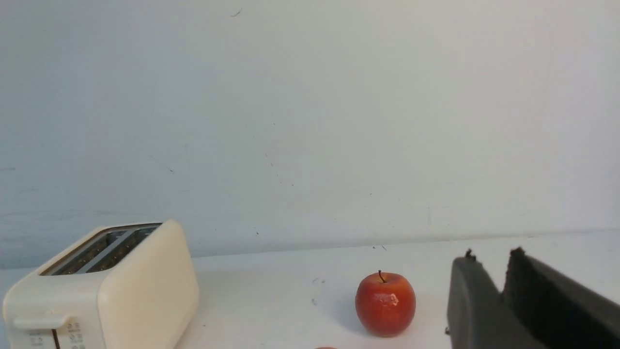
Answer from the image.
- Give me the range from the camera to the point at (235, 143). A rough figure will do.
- 82 centimetres.
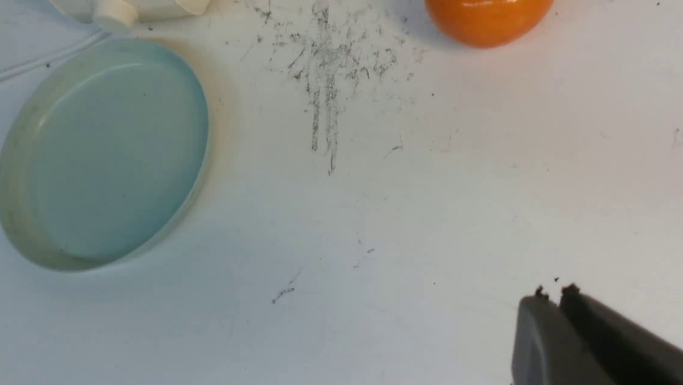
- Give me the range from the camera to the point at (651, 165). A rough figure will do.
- 31 centimetres.
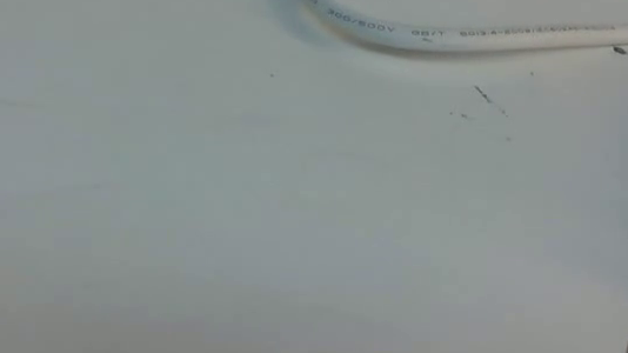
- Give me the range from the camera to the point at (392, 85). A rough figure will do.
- 31 centimetres.
